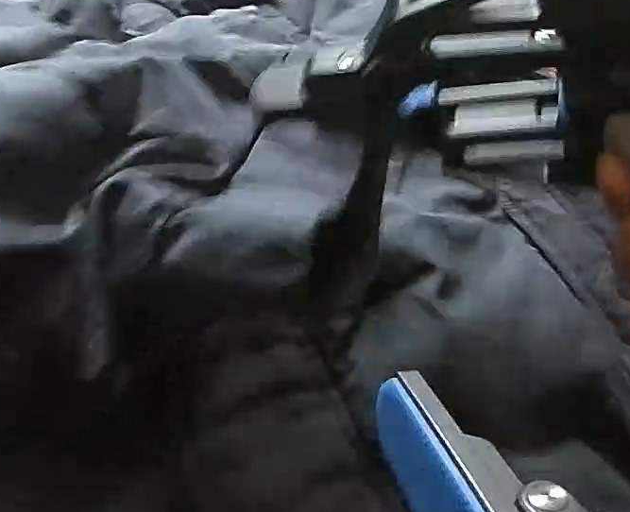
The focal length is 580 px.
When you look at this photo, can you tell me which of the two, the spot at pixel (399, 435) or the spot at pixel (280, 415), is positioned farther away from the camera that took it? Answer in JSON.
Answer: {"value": "spot at pixel (280, 415)"}
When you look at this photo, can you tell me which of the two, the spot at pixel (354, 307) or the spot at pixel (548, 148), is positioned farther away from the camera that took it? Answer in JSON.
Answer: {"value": "spot at pixel (354, 307)"}
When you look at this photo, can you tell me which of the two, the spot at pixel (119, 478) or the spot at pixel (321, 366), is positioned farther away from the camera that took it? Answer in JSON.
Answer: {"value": "spot at pixel (321, 366)"}
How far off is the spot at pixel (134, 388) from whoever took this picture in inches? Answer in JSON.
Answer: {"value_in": 7.1}
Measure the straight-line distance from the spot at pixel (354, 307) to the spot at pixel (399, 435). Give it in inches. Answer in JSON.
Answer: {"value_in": 4.1}
